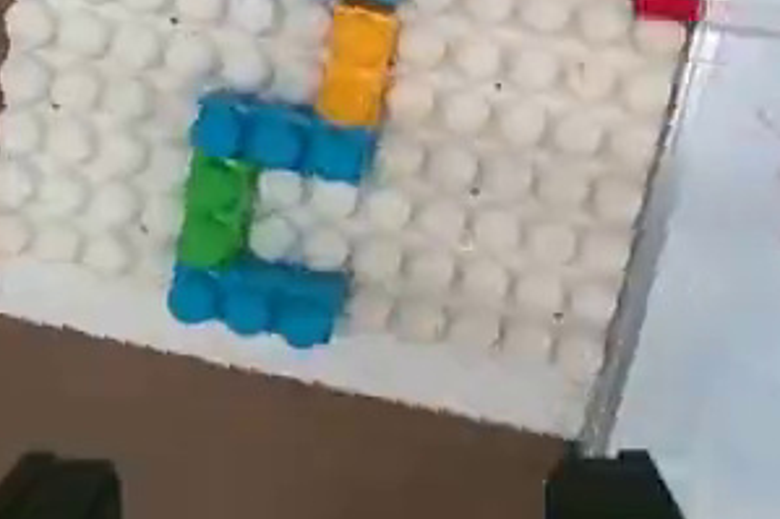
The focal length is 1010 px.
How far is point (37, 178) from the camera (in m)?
0.592
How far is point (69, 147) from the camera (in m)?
0.583
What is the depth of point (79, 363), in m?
0.640
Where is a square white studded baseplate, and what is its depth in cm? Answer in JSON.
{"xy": [486, 236], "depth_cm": 57.6}
